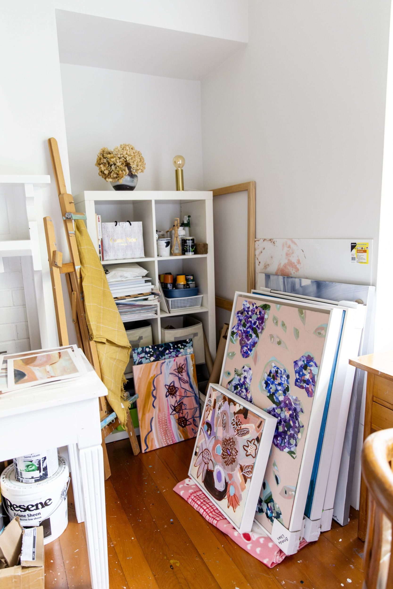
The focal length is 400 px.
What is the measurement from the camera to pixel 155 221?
2416 millimetres

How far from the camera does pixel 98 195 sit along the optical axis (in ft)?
7.12

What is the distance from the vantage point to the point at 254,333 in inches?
75.4

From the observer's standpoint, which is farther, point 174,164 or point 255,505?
point 174,164

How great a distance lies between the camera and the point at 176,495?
75.5 inches

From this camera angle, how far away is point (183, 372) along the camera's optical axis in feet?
7.98

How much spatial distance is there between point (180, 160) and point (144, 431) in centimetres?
163

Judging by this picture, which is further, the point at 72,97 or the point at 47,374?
the point at 72,97

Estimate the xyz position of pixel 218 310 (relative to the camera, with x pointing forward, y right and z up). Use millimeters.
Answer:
(2840, 153, -114)

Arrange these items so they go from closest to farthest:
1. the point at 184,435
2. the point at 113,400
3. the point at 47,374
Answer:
the point at 47,374
the point at 113,400
the point at 184,435

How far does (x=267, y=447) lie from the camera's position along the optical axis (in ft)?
5.47

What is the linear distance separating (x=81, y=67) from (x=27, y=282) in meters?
1.43

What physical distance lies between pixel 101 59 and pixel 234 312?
170 cm

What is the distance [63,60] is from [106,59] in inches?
10.1

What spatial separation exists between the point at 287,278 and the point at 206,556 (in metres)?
1.27

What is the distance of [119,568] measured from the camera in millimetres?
1524

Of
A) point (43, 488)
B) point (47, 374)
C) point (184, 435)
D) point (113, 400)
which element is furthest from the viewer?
point (184, 435)

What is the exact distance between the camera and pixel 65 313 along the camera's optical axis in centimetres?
215

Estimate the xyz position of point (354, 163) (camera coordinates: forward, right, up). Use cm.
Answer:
(164, 64, 53)

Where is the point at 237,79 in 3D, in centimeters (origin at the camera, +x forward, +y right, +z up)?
(238, 25, 127)

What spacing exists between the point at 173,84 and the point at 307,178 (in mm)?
1395

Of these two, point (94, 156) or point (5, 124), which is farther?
point (94, 156)

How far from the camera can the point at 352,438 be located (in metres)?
1.69
